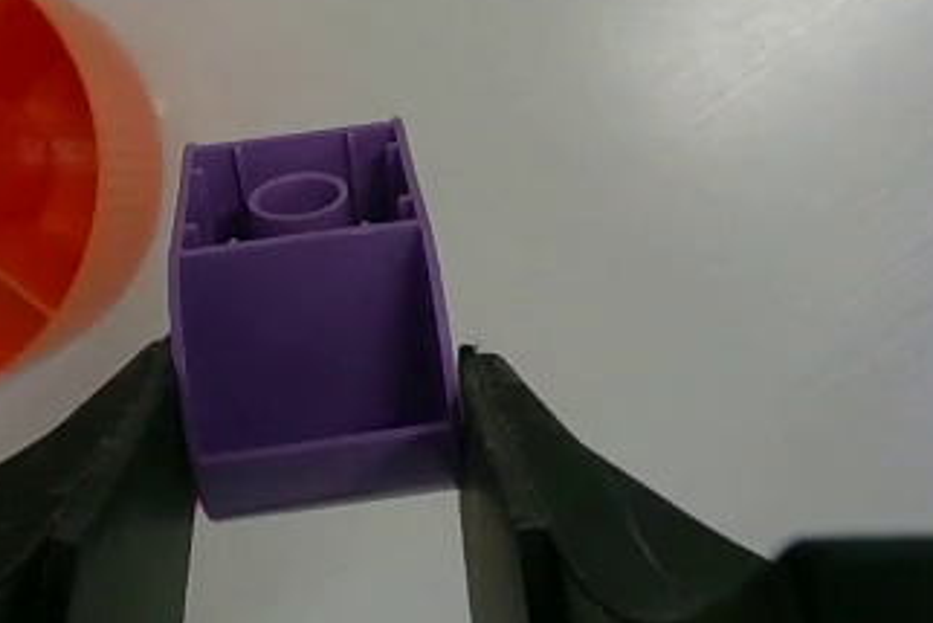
Edge to edge, the purple lego at (x=308, y=317) spans 33 mm.
